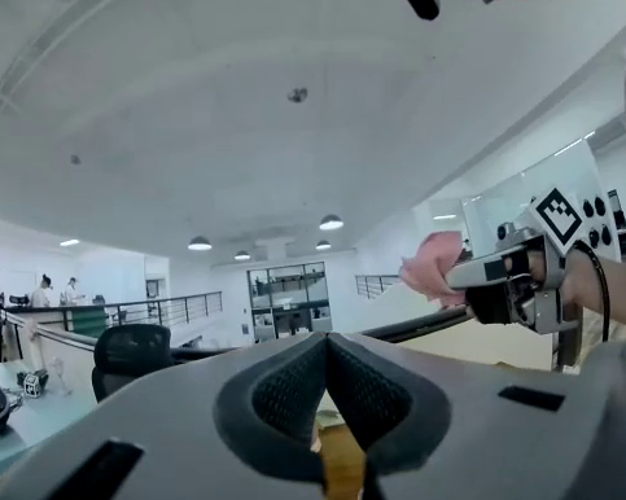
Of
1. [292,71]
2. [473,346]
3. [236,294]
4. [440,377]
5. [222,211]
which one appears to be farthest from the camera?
[236,294]

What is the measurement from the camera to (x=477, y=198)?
11.449 feet

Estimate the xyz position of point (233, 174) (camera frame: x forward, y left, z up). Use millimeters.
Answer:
(3643, 1603, 1508)

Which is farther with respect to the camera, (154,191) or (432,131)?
(154,191)

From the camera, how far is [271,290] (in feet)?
20.024

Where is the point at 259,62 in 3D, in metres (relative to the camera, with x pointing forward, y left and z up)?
(1.716, 0.666, 2.197)

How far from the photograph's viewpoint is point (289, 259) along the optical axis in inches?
244.88

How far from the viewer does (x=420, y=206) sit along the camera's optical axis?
339.6cm

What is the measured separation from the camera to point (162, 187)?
3.481 metres

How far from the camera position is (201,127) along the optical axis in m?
2.470

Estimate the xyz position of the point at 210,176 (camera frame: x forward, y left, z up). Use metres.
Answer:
(3.573, 2.081, 1.453)

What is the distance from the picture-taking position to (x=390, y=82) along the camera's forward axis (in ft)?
6.726

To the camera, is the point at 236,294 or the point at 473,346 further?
the point at 236,294

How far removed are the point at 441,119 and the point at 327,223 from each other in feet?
9.538

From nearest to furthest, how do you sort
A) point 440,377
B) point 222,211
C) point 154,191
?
1. point 440,377
2. point 154,191
3. point 222,211

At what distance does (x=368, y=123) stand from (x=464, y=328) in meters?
3.246

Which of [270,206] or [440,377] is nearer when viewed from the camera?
[440,377]

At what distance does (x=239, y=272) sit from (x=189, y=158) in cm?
402.7

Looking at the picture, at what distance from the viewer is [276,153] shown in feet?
10.793

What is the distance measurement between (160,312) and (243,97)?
5285 mm

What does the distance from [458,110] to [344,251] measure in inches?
182.94

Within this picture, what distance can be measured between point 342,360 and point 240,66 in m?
2.897

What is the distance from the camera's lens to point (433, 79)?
171.6 cm
